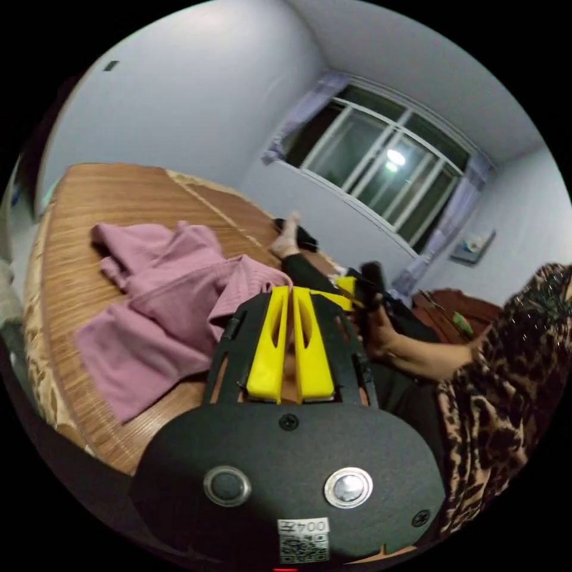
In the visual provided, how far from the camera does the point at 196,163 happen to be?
147.4 cm

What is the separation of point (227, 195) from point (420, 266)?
2.273m

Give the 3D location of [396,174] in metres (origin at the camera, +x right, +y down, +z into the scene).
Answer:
(1.493, -1.627, 1.729)

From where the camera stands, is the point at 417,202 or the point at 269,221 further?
the point at 417,202

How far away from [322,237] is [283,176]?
3.628 feet

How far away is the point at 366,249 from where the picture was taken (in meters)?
2.128

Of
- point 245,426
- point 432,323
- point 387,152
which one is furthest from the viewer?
point 387,152

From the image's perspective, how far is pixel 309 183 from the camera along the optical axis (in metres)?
2.118

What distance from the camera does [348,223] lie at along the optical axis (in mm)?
2119

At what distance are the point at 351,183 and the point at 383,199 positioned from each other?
19.34 inches

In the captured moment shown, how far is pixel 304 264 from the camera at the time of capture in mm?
673

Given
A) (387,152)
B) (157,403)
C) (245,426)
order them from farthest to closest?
(387,152), (157,403), (245,426)

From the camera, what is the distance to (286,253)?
0.772 m

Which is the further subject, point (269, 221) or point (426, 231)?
point (426, 231)

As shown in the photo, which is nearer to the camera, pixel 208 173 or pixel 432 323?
pixel 432 323

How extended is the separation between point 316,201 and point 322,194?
0.465 feet

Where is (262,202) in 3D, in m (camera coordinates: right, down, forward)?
(-0.422, -1.361, 2.349)

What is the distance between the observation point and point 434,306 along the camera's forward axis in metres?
1.144

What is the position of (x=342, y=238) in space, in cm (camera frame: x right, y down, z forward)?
(73.2, -73.3, 218.9)

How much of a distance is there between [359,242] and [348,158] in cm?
127.7

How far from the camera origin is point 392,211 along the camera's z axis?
6.274ft

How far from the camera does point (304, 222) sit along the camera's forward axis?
2.268 m

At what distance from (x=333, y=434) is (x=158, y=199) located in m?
0.925
